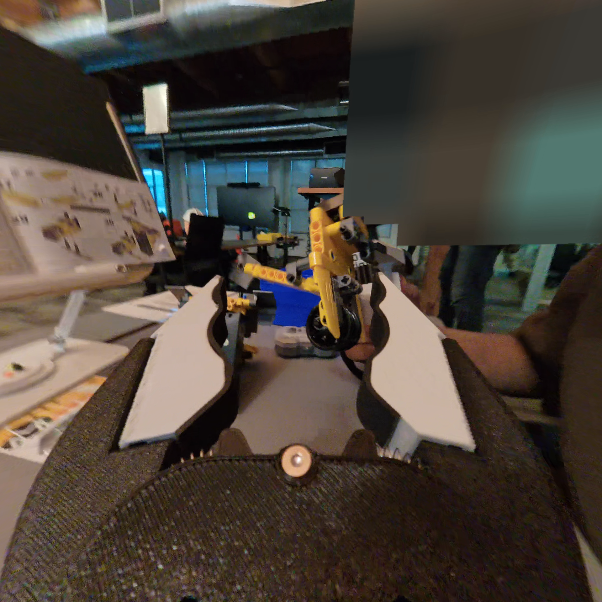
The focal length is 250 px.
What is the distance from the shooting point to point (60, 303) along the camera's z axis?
290.9 centimetres

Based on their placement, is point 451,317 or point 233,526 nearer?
point 233,526

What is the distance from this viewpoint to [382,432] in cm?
6.9

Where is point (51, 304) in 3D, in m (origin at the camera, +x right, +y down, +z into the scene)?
(-2.782, 0.037, 2.821)

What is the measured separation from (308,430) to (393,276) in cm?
17.7

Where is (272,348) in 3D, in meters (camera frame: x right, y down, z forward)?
(-0.050, 0.082, 0.436)

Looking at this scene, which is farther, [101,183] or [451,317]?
[451,317]

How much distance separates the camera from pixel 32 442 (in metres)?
0.24

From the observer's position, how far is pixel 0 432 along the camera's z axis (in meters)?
0.24

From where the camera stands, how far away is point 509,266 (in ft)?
14.18

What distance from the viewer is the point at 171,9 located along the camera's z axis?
216.9cm

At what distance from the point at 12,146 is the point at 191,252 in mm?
1899

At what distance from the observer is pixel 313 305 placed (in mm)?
489

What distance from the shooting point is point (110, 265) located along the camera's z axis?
32.8cm

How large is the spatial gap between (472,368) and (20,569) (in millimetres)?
108

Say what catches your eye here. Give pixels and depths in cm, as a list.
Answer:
- black wheel [350, 329]: 15.6 cm
- grey block [293, 339]: 40.0 cm
- stand [70, 317]: 36.1 cm
- blue bin [293, 303]: 50.4 cm
- grey table [293, 391]: 32.6 cm

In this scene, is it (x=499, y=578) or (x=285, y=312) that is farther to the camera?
(x=285, y=312)

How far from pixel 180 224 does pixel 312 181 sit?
2542 millimetres
